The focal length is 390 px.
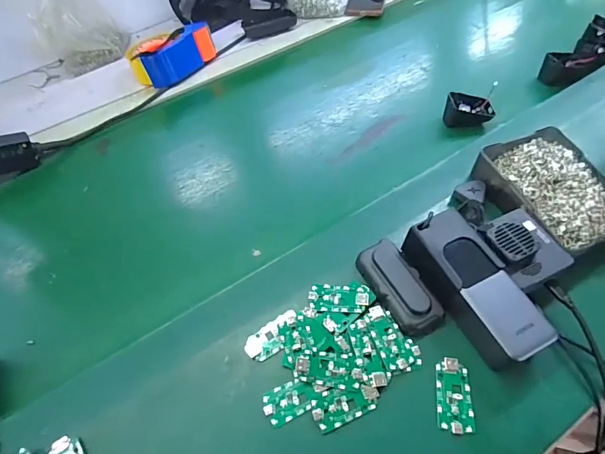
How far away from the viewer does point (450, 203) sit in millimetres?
502

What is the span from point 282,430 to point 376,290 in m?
0.17

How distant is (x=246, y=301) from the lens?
42.5 centimetres

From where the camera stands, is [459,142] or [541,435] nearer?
[541,435]

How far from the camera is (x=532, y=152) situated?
49.3 centimetres

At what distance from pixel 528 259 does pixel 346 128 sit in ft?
1.04

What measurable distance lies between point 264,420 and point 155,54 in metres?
0.60

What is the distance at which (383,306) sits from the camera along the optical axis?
0.42m

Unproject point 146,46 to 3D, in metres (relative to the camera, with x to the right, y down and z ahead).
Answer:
(-0.294, -0.341, 0.708)

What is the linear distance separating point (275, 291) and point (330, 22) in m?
0.61

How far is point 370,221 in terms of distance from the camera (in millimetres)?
506

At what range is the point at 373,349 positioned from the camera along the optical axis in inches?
15.51

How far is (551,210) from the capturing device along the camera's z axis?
452mm

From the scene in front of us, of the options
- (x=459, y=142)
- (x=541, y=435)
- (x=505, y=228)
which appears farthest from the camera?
(x=459, y=142)

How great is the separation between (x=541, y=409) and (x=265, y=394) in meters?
0.26

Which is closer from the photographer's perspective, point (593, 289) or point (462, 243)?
point (462, 243)

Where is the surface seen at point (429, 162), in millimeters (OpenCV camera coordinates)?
(175, -89, 538)

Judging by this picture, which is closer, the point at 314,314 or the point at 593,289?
the point at 314,314

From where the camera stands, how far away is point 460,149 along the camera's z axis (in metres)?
0.55

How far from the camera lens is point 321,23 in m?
0.79

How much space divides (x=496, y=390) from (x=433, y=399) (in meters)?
0.06

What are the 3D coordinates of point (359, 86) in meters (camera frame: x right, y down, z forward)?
(0.102, -0.252, 0.684)

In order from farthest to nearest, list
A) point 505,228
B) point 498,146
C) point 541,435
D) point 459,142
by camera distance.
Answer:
point 459,142
point 498,146
point 505,228
point 541,435
